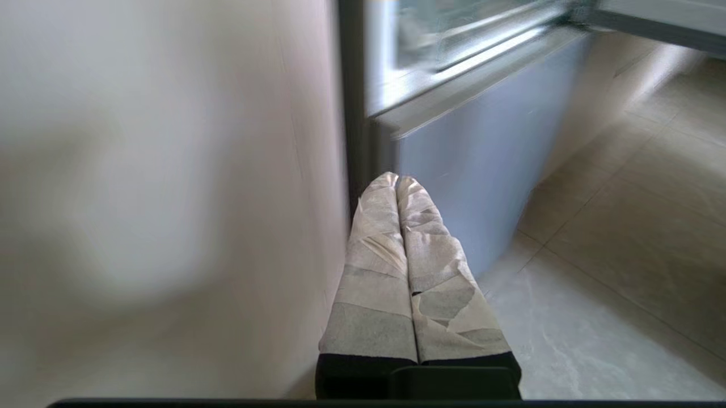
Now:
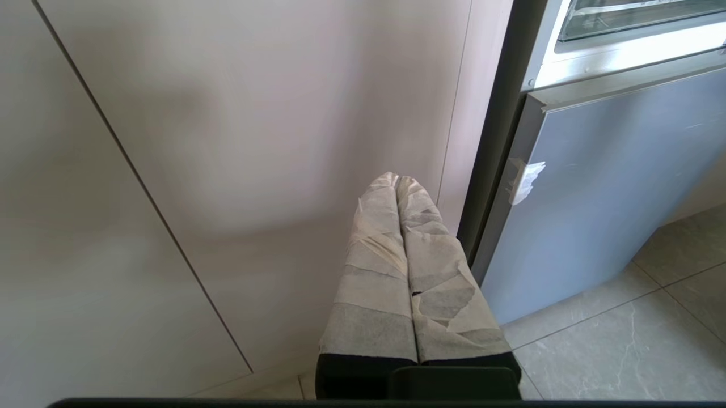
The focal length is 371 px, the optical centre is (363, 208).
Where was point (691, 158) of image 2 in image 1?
[537, 137]
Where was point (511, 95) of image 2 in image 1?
[358, 121]
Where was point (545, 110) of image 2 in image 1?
[398, 135]
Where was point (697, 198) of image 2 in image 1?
[549, 159]
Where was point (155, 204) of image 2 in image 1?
out of view
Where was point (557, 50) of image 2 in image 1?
[395, 65]
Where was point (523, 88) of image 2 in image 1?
[367, 114]
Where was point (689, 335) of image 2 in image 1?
[573, 283]
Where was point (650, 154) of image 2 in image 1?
[504, 145]
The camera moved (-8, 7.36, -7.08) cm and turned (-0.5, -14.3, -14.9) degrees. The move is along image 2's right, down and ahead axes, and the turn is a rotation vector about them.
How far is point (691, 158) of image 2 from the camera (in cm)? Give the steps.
Match in image 1: (537, 137)
Lens distortion: small
Without the rotation = (537, 137) rotated by (0.5, 14.3, 14.9) degrees = (684, 190)
Shift in y = 190 - 158 = 32 px
Pixels from centre = 190 - 208 = -18 px
Depth = (focal length · move down - pixels from centre · move ahead) / shift = (371 · 7.36 - (-18) · (-7.08)) / 32 = (2730.56 - 127.44) / 32 = 2603.12 / 32 = 81.3 cm
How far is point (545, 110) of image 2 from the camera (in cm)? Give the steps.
Match in image 1: (398, 135)
Lens distortion: small
Without the rotation = (398, 135) rotated by (0.5, 14.3, 14.9) degrees = (515, 152)
Shift in y = 152 - 110 = 42 px
Pixels from centre = 152 - 208 = -56 px
Depth = (focal length · move down - pixels from centre · move ahead) / shift = (371 · 7.36 - (-56) · (-7.08)) / 42 = (2730.56 - 396.48) / 42 = 2334.08 / 42 = 55.6 cm
